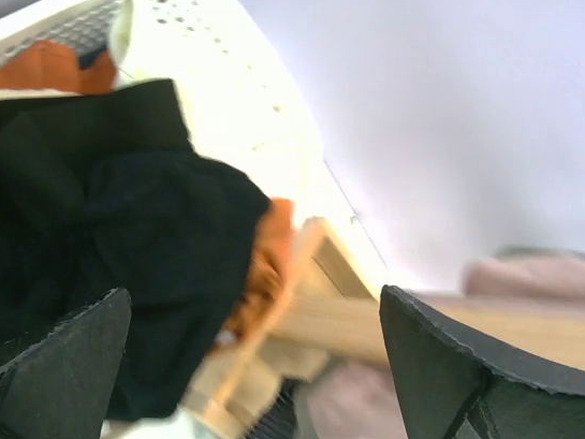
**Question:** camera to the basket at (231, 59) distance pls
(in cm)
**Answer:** Its depth is about 37.7 centimetres.

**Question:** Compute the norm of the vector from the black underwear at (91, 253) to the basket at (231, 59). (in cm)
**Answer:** About 24.5 centimetres apart.

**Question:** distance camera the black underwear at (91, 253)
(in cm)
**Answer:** The depth is 19.8 centimetres.

